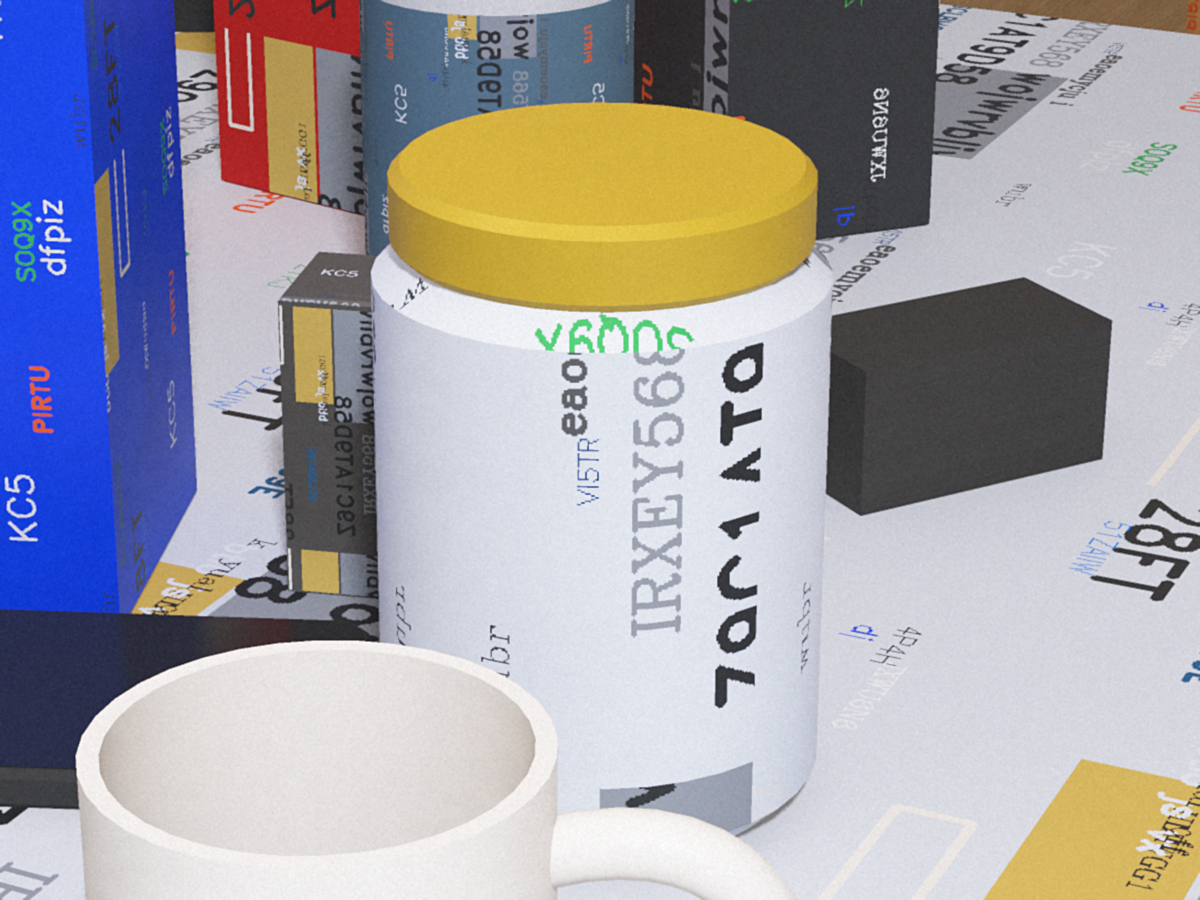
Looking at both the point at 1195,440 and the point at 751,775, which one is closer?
the point at 751,775

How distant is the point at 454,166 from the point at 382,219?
0.687 feet

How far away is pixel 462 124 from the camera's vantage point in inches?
22.20

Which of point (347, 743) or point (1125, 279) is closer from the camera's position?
point (347, 743)

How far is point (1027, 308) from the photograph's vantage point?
0.72m

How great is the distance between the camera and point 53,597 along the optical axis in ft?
2.10

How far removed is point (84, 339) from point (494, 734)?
193 mm

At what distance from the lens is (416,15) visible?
0.72 m

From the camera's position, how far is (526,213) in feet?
1.70

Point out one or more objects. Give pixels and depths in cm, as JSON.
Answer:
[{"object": "jar", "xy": [613, 440], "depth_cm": 52.1}]

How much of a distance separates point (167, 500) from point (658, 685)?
17.5 centimetres

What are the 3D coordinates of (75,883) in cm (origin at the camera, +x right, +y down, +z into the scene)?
(-9.1, 7.5, 55.2)

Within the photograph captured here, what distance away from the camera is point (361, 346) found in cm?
63.7

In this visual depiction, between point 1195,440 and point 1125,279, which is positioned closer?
point 1195,440

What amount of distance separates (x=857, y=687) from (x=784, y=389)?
10.8cm

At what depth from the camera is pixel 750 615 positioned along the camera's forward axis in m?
0.54

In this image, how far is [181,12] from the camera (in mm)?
1064

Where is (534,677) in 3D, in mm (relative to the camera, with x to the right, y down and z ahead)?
(-11, 39, 540)
